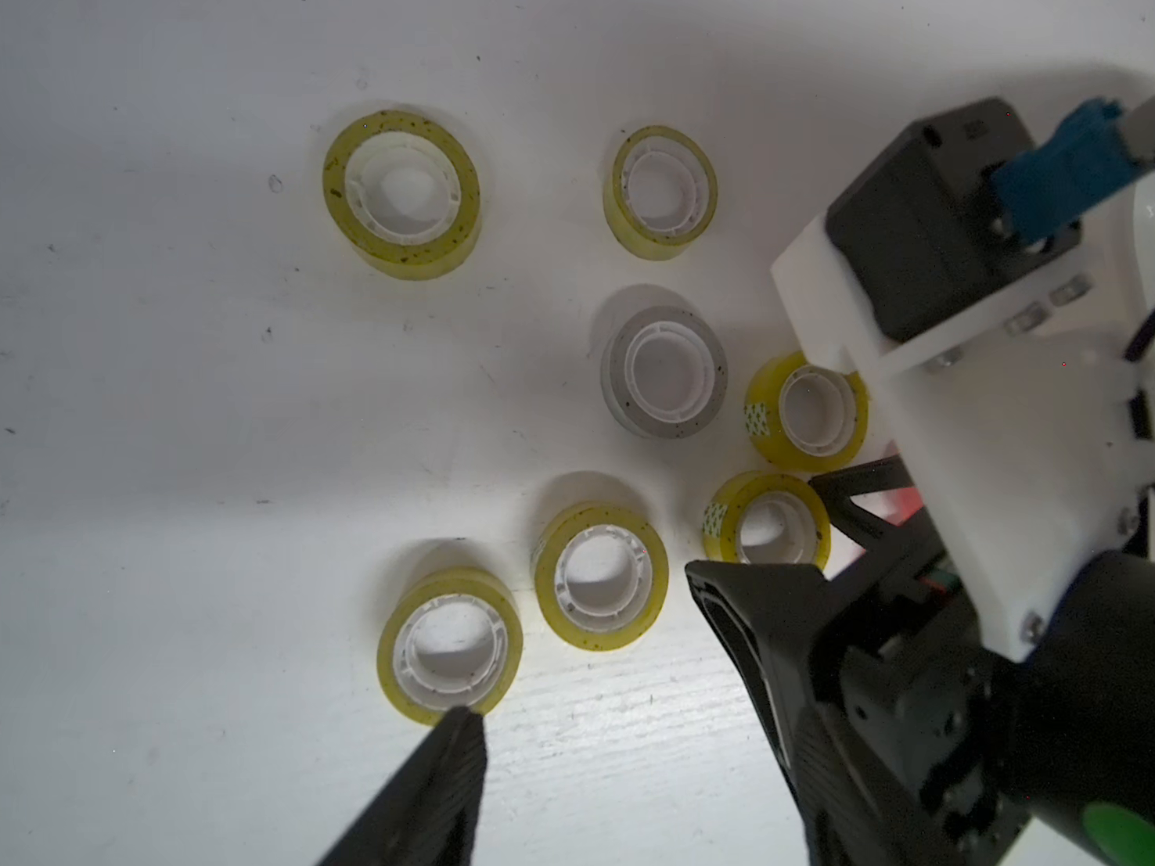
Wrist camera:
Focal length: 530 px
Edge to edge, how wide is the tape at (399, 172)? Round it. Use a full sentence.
Side to side, the width of the tape at (399, 172) is about 0.05m.
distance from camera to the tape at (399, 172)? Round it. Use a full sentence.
The range from the camera to the tape at (399, 172) is 0.19m.
